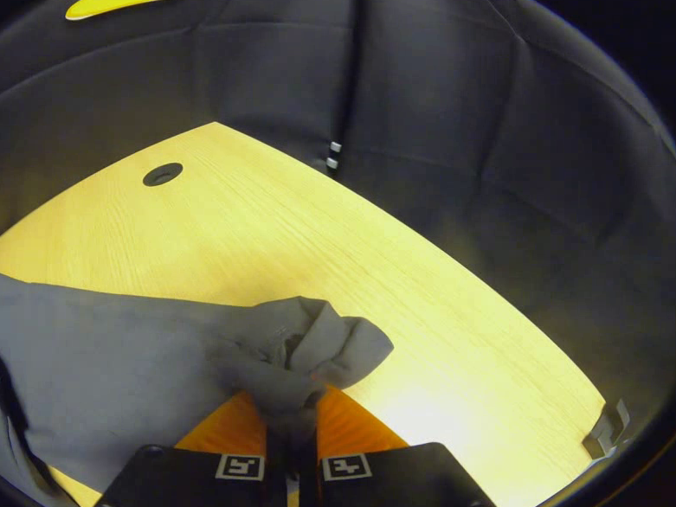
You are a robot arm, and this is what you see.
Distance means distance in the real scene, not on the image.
distance between pixel (508,380) and pixel (240,235) ... 25.0 cm.
deeper object, pixel (460,221) vs pixel (107,288) ... Pixel (460,221).
pixel (508,380) distance from viewpoint ... 14.9 cm.
camera depth of pixel (171,433) ... 10.2 cm.
pixel (240,235) camera depth ... 22.5 cm.
farther of pixel (320,419) and pixel (211,448) ... Pixel (320,419).
straight-line distance pixel (211,448) to pixel (107,288) ... 19.0 cm.
